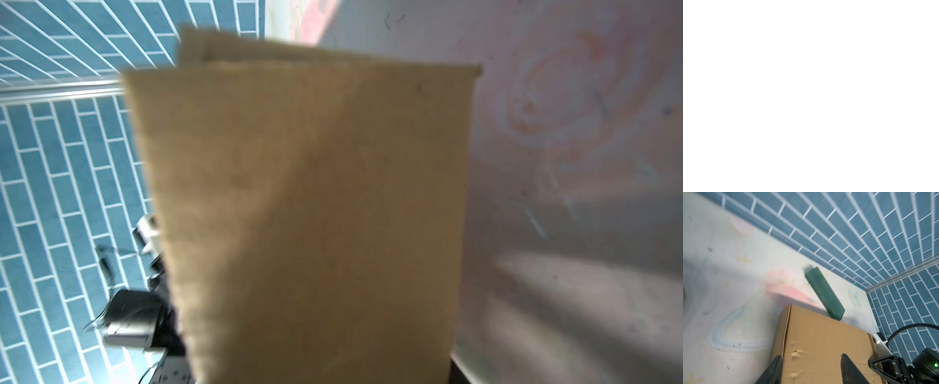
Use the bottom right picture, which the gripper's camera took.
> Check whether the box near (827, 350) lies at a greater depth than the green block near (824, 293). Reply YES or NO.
NO
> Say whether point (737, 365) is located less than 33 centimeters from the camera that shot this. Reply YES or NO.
YES
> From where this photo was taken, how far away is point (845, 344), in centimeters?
Approximately 25.3 centimeters
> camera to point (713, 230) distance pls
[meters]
Approximately 0.240 meters
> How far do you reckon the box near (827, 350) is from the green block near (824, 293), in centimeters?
Approximately 19.6 centimeters
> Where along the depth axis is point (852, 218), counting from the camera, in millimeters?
Approximately 377 millimeters
